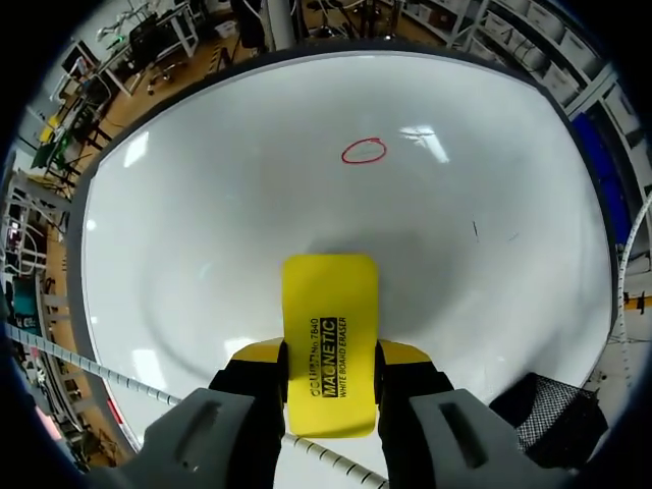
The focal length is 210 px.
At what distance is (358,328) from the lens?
94 mm

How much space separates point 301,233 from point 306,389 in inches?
3.73

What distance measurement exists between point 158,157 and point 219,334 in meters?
0.191

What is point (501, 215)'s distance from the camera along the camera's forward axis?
142 mm

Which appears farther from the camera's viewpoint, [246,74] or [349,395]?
[246,74]

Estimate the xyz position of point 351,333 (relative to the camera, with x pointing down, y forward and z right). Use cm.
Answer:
(3.9, 9.3, 0.9)

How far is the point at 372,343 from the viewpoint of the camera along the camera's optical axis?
0.092 meters

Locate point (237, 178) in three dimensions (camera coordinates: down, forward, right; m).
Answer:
(-0.054, 0.148, -0.072)

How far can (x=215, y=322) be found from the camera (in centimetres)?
13.2

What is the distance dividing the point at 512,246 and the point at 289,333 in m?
0.188

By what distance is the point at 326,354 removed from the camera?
0.299 feet

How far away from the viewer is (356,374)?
89mm

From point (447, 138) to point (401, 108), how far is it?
5.0 cm

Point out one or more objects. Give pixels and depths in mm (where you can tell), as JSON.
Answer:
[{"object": "ring", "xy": [364, 152]}, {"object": "eraser", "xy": [328, 307], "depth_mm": 96}]

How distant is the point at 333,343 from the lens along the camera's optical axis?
0.303 feet

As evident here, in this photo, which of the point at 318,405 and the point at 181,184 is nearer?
the point at 318,405

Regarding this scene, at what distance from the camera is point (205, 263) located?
0.138m

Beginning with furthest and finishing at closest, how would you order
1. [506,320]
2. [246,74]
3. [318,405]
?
[246,74]
[506,320]
[318,405]
